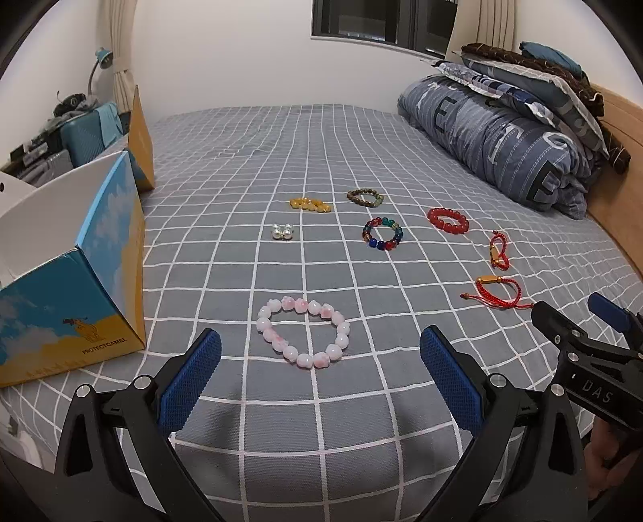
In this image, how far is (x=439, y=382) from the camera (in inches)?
3.41

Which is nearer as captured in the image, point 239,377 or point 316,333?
point 239,377

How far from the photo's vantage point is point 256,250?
0.883 ft

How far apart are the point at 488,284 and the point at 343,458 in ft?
0.838

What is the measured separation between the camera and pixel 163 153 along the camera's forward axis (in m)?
0.638

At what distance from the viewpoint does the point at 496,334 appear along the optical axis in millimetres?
195

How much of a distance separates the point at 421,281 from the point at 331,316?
0.371 feet

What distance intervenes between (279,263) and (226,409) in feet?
0.514

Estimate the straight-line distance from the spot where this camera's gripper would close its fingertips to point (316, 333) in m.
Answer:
0.070

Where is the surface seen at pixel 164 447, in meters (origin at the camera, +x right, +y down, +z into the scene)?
(-0.038, 0.045, 0.039)

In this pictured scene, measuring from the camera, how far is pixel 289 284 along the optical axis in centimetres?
23.7

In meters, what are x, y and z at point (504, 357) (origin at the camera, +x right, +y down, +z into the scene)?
(0.174, 0.089, 0.171)

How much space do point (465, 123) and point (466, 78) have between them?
216 mm

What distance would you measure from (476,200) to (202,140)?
86.6 centimetres

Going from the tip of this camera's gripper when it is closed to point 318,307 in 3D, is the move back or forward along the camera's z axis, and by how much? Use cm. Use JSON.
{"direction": "forward", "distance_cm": 7.9}

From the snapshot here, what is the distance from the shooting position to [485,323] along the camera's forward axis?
20.7cm

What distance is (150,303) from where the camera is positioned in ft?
0.677

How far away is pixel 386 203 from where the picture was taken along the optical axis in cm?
38.8

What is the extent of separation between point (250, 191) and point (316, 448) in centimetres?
38.5

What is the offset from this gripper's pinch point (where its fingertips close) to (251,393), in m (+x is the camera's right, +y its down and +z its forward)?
(-0.046, 0.054, 0.016)

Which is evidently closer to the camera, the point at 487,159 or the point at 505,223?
the point at 505,223

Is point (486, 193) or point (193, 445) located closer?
point (193, 445)

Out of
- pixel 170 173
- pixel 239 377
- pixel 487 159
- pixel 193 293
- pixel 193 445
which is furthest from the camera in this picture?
pixel 487 159

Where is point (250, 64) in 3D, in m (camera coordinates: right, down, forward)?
(-0.330, -0.950, 0.860)

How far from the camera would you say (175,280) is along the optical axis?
227 millimetres

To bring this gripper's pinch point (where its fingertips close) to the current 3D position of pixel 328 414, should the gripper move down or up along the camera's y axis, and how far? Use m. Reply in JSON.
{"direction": "down", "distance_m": 0.064}

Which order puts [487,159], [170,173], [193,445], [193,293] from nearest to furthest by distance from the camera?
[193,445], [193,293], [170,173], [487,159]
